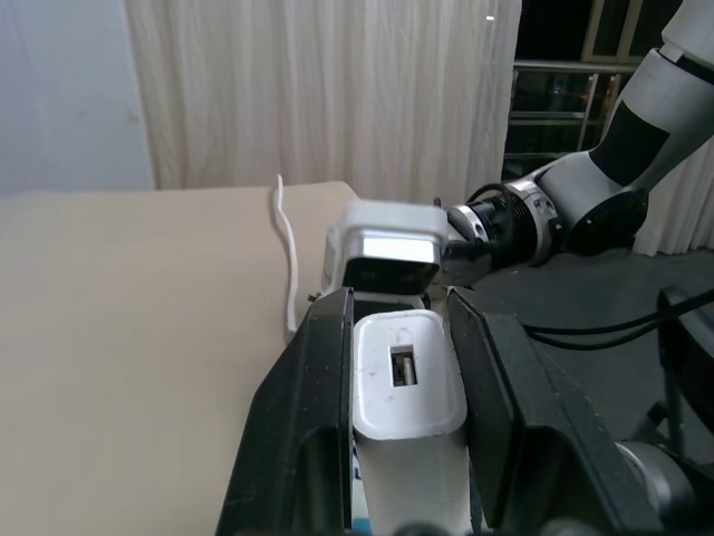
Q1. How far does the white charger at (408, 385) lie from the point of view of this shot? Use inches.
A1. 3.3

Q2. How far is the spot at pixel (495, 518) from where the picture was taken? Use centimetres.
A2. 6.7

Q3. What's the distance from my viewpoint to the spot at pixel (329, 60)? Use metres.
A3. 1.429

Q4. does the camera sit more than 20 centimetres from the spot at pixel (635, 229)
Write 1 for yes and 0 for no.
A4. 1

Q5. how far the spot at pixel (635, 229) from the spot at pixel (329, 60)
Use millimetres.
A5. 1328

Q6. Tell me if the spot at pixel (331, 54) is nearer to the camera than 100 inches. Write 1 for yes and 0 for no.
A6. 1

